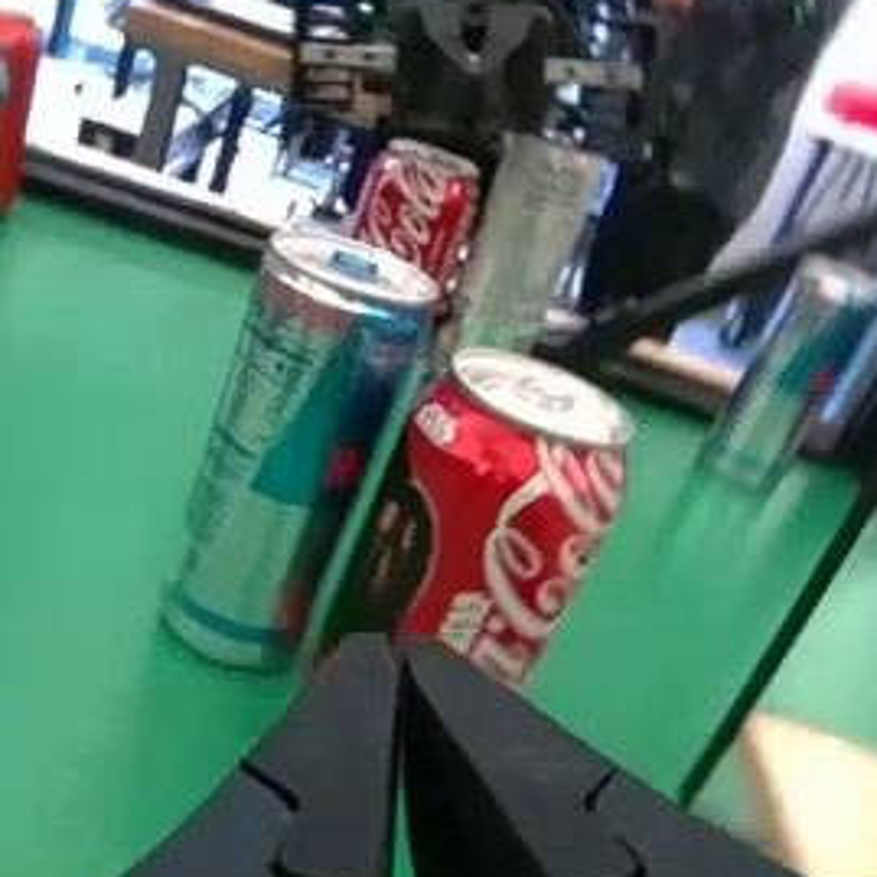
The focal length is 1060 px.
I'm curious how wide the canned beverage @ (340, 304) is. Report lengths in cm. Tell me briefly.
Answer:
4.8 centimeters, roughly.
In the real world, how long is the canned beverage @ (340, 304)? Report lengths in cm. Tell me briefly.
Answer:
I'd say 13.8 centimeters.
In this picture, how far from the camera is the canned beverage @ (340, 304)? Report lengths in cm. Tell me briefly.
Answer:
Approximately 29.3 centimeters.
